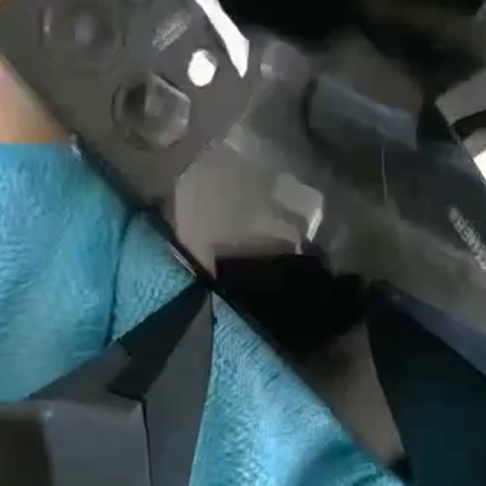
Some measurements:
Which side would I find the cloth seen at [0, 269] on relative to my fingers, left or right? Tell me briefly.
From what I can see, left.

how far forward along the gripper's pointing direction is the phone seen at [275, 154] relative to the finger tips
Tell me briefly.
1.5 centimetres or so.

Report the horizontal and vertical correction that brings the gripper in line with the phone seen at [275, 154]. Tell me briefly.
It needs 0.7 centimetres to the left and 3.2 centimetres up.

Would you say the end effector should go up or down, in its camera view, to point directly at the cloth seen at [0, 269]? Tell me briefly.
Should be up.

